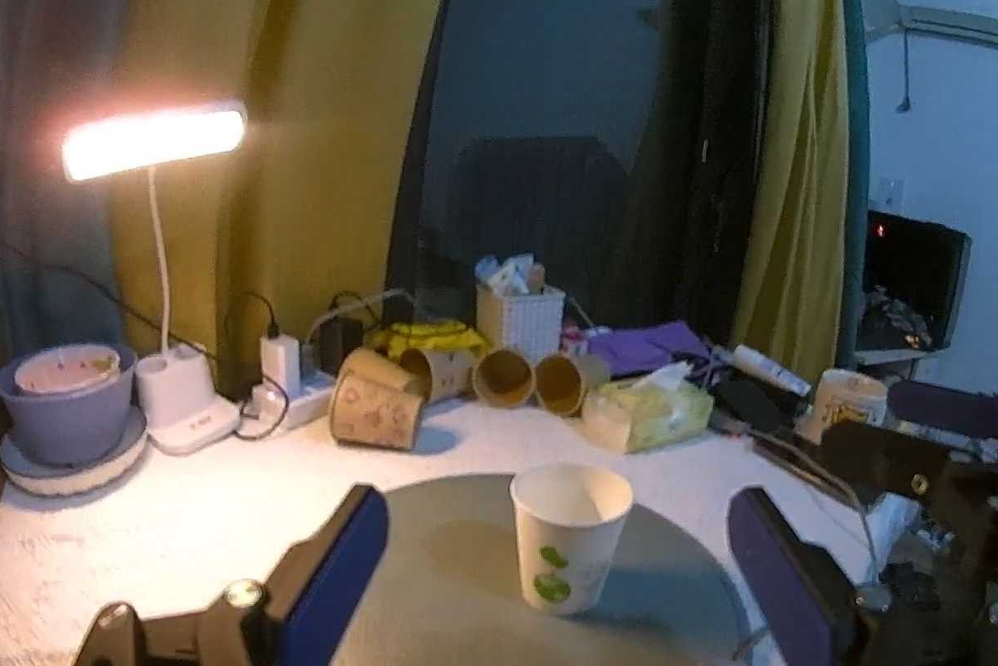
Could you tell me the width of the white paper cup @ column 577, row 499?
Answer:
Close to 6.0 centimetres.
